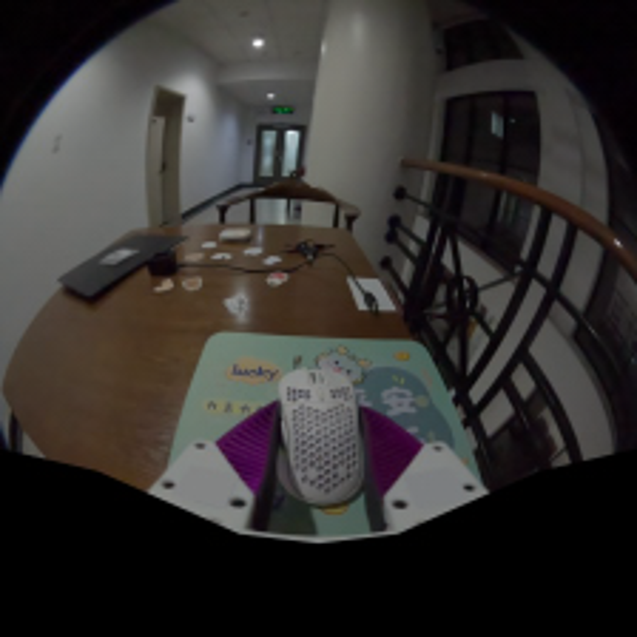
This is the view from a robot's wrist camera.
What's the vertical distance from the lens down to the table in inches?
7.5

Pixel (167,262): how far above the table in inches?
0.8

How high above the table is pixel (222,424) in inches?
0.0

